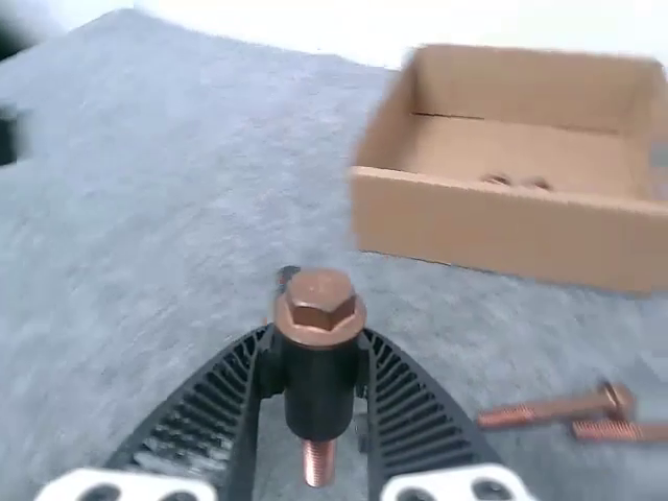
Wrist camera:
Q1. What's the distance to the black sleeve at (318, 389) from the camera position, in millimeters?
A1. Maybe 118 millimetres.

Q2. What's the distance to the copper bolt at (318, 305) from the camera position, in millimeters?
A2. Maybe 108 millimetres.

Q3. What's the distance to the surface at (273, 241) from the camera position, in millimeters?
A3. Maybe 339 millimetres.

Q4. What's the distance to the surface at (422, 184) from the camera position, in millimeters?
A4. Maybe 271 millimetres.

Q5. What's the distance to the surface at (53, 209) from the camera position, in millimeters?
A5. Maybe 376 millimetres.

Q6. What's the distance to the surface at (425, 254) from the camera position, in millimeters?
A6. Maybe 312 millimetres.

